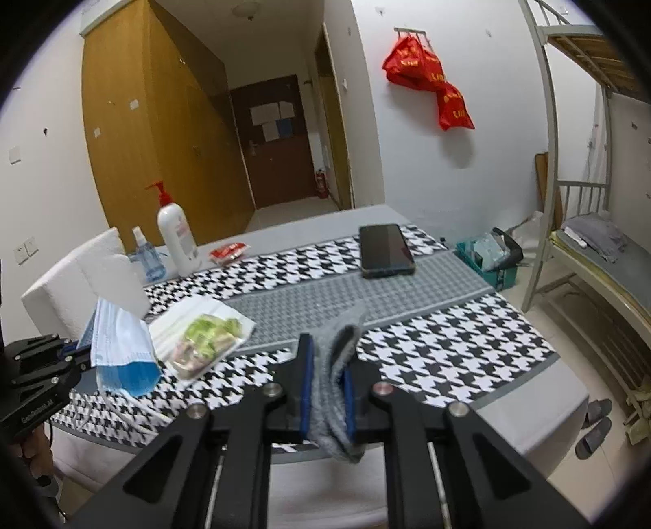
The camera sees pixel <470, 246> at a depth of 1.44 m.
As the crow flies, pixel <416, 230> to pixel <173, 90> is 2.02 m.
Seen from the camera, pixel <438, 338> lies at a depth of 0.23 m.
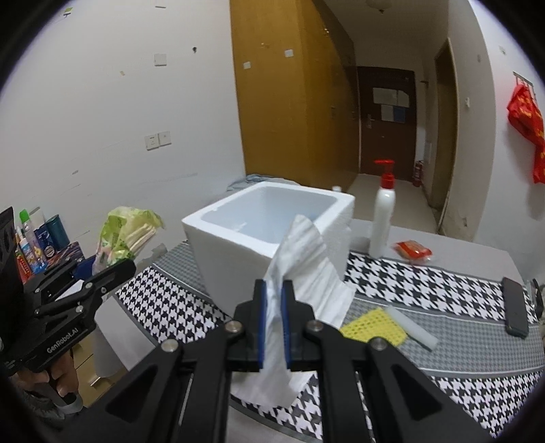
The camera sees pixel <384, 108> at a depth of 2.79 m.
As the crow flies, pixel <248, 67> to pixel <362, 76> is 2.69 m.
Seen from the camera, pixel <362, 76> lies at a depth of 2.67 m.
